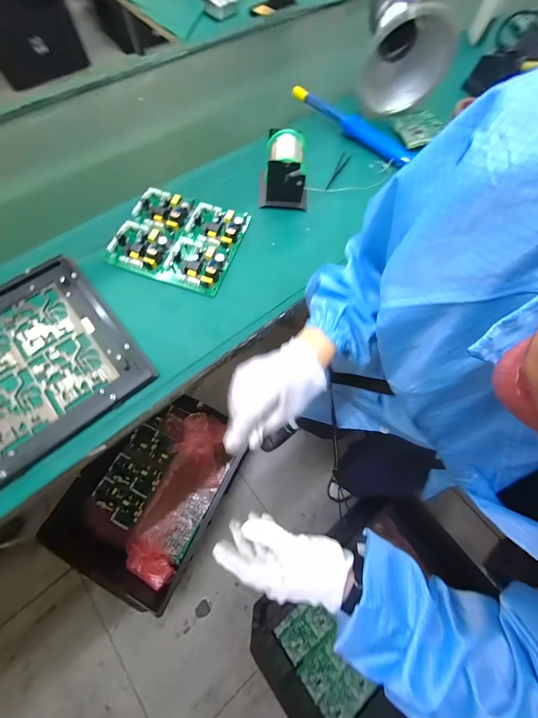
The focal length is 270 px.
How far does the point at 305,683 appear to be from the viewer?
804 mm

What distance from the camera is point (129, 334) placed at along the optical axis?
399 mm

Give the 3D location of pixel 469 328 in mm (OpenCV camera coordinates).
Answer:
(139, -21, 190)

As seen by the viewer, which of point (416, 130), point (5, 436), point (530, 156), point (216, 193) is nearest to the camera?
point (530, 156)

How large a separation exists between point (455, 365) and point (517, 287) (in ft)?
0.242

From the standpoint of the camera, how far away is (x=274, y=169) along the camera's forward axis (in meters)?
0.443

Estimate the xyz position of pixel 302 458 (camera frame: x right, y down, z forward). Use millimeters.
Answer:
(131, 383, 1057)

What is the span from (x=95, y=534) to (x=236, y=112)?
1.252m

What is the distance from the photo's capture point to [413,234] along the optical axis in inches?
7.61

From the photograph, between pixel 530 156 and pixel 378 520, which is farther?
pixel 378 520

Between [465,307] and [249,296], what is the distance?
313mm

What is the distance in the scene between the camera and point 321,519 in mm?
993

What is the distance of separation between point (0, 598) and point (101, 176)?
60.71 inches

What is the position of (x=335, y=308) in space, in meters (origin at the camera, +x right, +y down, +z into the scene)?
(0.084, -0.064, 0.348)

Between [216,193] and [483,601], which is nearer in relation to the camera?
[483,601]

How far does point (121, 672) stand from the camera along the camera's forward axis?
861 mm

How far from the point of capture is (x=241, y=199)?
0.520 meters

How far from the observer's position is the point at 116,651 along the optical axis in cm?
87.2

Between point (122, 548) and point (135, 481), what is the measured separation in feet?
0.620

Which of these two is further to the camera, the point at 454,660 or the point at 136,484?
the point at 136,484

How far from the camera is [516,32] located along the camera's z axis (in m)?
0.748

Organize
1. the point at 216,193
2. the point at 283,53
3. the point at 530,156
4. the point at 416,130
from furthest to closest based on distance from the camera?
1. the point at 283,53
2. the point at 416,130
3. the point at 216,193
4. the point at 530,156

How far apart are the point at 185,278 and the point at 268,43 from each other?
896 mm
